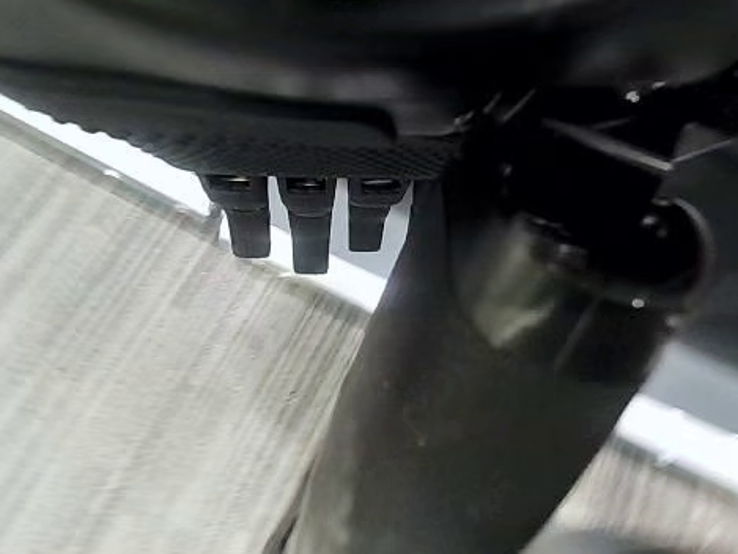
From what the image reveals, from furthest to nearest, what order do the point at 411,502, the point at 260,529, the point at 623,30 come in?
the point at 260,529, the point at 411,502, the point at 623,30

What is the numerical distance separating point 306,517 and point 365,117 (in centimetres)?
7.4

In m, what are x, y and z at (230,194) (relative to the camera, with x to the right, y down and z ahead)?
(-0.036, -0.021, 0.122)

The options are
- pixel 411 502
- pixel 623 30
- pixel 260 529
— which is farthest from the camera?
pixel 260 529

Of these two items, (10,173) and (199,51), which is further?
(10,173)

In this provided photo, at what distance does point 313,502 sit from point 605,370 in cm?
5.7

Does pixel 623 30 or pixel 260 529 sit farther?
pixel 260 529

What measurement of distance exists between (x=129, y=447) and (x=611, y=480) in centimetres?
53.9

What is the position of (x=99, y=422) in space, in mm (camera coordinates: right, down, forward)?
(-303, 164, 530)

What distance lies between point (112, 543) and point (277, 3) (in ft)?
2.04

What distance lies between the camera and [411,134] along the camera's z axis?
6.4cm

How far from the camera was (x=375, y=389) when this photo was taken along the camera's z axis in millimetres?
72

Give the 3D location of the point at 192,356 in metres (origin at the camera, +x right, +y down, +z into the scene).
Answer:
(-0.207, 0.093, 0.553)

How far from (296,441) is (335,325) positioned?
13.9 cm

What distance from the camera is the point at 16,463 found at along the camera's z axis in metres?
0.52

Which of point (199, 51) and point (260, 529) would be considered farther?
point (260, 529)

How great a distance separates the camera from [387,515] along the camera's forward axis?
7.6 cm

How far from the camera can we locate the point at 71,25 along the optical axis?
0.160ft

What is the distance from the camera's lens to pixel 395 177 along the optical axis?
0.08m

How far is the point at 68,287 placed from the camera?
554 mm

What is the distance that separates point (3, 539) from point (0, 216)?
1.195ft

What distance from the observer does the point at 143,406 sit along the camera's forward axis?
0.54 metres

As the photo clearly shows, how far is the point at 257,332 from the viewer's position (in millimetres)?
566
